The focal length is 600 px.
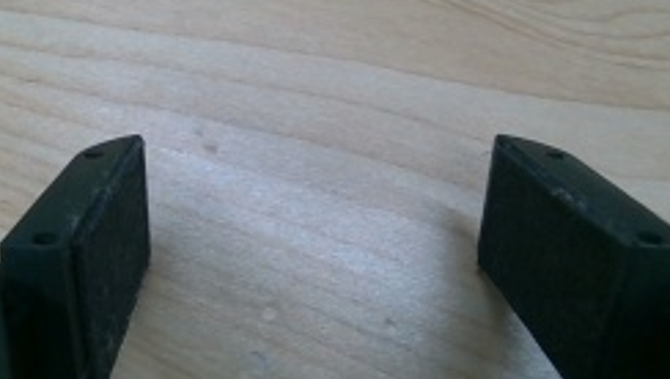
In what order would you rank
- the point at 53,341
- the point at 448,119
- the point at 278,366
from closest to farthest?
the point at 53,341
the point at 278,366
the point at 448,119

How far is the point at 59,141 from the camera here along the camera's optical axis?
0.116m

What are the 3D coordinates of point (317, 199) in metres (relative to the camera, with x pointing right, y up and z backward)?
(-0.004, -0.002, -0.116)

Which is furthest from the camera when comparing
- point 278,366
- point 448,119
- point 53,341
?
point 448,119

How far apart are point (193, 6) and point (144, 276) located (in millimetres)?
65

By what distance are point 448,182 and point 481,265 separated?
0.057 feet

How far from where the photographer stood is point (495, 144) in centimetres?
9.3

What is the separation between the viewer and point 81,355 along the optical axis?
0.065m

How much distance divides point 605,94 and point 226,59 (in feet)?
0.264

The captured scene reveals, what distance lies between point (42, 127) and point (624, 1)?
13.3cm

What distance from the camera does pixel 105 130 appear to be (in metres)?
0.118

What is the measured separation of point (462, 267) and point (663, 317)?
0.146 feet

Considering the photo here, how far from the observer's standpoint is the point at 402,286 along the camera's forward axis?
110 millimetres

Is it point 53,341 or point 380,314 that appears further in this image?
point 380,314

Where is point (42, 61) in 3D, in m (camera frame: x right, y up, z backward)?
(-0.064, 0.028, -0.124)

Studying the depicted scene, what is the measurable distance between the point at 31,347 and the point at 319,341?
52 millimetres

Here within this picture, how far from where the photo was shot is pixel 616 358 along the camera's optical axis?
2.83 inches

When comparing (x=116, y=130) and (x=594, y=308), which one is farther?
(x=116, y=130)

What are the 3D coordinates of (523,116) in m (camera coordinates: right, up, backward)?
(0.038, 0.015, -0.127)

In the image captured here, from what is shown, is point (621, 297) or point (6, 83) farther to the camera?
point (6, 83)

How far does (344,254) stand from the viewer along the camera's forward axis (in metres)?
0.112

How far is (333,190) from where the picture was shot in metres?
0.117

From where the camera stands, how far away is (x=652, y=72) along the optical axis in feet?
0.441
